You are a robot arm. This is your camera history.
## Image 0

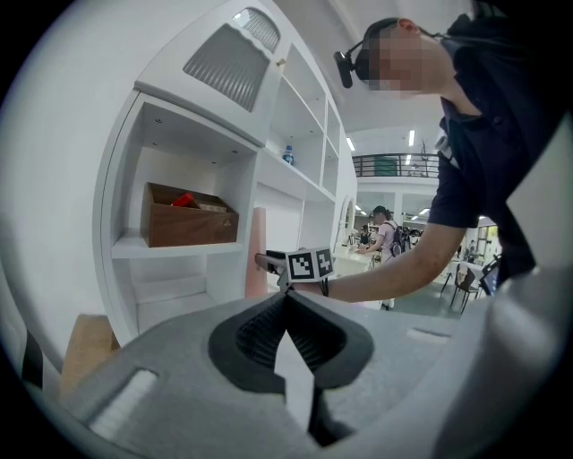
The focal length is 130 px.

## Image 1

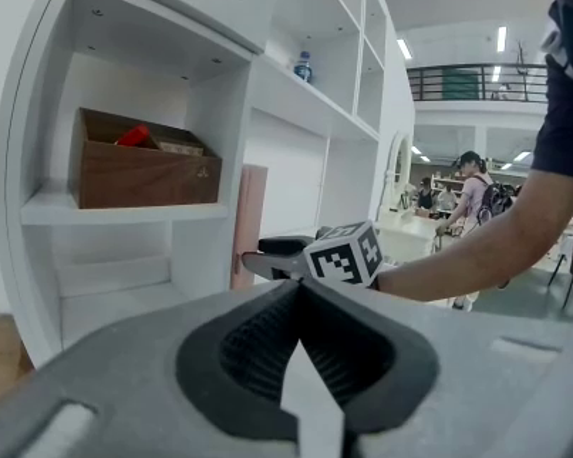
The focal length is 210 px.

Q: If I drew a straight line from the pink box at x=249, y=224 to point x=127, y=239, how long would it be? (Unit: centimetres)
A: 31.2
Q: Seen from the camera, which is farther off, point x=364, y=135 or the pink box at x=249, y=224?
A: point x=364, y=135
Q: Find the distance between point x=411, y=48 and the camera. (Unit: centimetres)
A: 313.2
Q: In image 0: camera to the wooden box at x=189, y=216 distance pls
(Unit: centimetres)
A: 21.7
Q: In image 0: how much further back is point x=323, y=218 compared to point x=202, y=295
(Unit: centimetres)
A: 49.6
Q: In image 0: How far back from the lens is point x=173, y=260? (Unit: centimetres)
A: 37.9
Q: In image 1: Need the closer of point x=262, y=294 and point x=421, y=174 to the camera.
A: point x=262, y=294
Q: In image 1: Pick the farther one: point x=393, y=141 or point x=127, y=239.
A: point x=393, y=141
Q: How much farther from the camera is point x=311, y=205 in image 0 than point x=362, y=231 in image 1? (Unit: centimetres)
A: 72.5
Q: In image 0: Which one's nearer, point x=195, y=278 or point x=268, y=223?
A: point x=195, y=278
